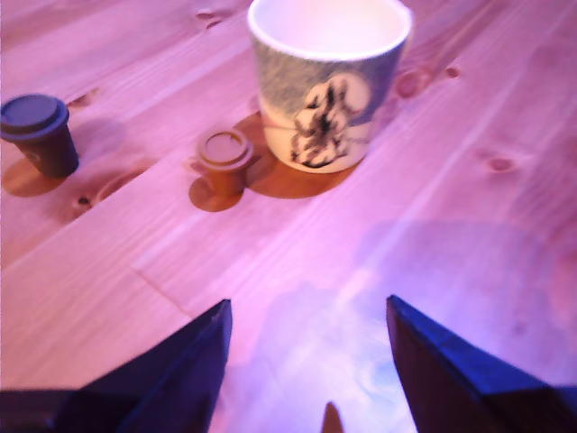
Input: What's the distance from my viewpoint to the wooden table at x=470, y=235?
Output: ~22.5 centimetres
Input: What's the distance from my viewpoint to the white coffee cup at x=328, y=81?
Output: ~19.4 centimetres
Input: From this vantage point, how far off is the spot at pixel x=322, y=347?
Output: ~18.5 centimetres
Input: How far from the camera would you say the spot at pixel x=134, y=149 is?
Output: ~26.0 centimetres
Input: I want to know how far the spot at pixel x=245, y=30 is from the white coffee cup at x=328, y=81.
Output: ~19.4 centimetres
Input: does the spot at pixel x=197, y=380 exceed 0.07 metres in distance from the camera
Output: Yep
